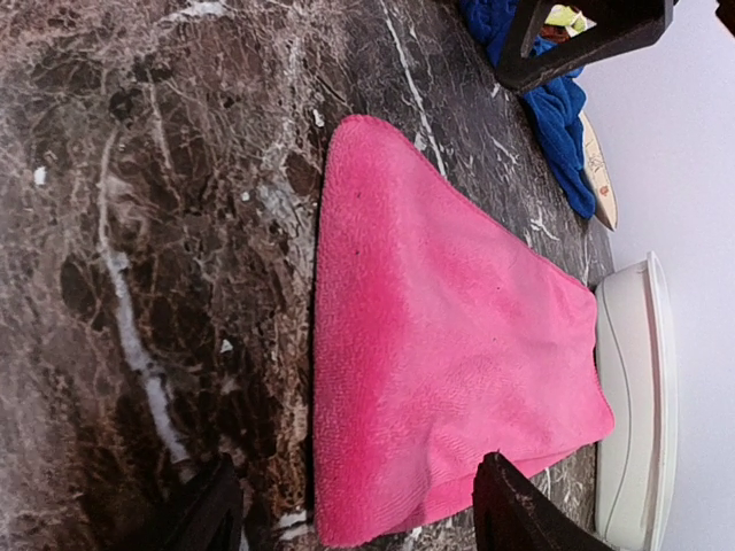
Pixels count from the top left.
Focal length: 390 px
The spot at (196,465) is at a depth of 3.7 in.
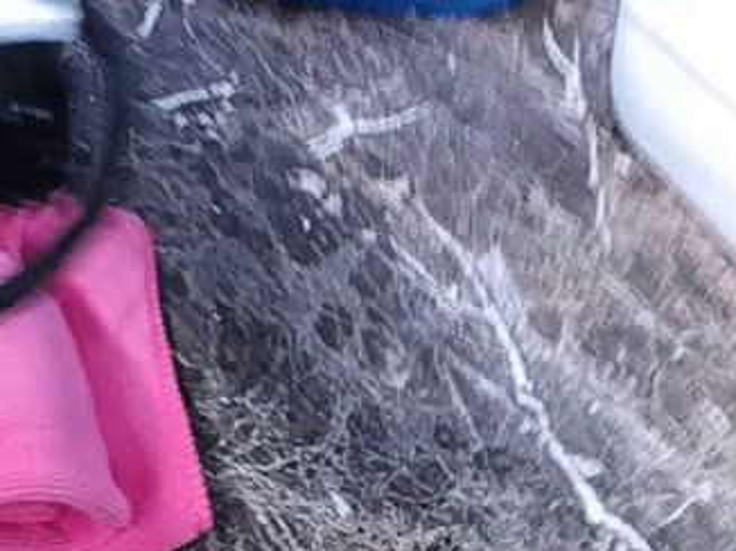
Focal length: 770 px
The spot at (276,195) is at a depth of 12.1 in.
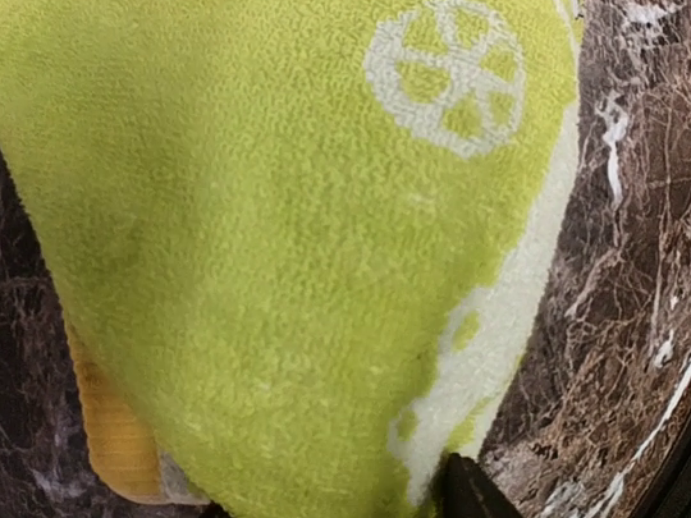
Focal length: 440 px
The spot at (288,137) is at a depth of 2.7 in.
